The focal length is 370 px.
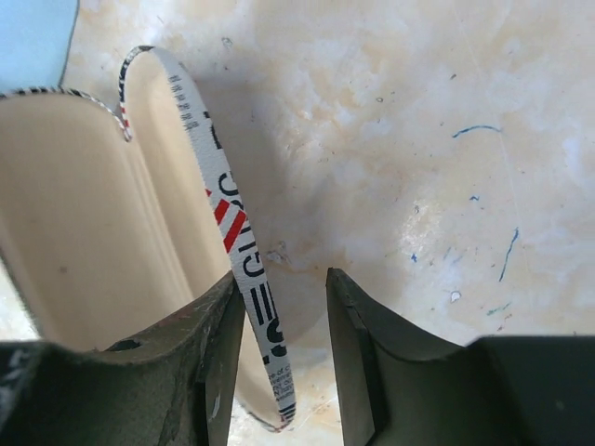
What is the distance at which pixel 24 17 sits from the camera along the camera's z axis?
0.163 meters

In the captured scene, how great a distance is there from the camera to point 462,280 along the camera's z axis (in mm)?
161

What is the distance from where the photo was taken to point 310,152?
0.517ft

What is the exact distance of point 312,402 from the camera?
19.3 cm

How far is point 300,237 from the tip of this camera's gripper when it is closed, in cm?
2.5

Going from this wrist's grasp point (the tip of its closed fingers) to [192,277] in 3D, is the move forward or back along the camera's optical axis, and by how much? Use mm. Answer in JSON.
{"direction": "forward", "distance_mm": 27}

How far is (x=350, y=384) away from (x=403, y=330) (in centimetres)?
2.2

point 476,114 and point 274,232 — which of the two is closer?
point 476,114

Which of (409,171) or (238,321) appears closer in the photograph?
(238,321)

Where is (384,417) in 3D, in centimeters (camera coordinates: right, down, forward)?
(1.6, 3.5, 6.6)

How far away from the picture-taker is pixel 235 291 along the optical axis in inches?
4.70

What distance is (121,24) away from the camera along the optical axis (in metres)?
0.157

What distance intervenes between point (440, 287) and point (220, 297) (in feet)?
0.340

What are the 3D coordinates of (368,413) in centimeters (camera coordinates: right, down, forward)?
(1.5, 3.8, 7.4)

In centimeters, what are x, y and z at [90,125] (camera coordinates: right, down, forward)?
(-8.5, -4.1, 14.9)

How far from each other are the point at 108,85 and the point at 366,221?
0.133m

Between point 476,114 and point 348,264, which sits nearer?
point 476,114

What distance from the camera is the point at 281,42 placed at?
0.148 metres

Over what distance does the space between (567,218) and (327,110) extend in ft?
0.353

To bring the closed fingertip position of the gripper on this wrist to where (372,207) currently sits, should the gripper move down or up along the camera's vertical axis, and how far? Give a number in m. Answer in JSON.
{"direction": "up", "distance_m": 0.028}

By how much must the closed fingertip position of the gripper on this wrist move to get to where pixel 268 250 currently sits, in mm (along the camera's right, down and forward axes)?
(-10, -9, 24)

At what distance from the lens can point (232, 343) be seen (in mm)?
112

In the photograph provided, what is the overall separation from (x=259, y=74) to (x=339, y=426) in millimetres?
180

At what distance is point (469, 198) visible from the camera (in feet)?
0.496

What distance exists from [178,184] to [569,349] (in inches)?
6.23
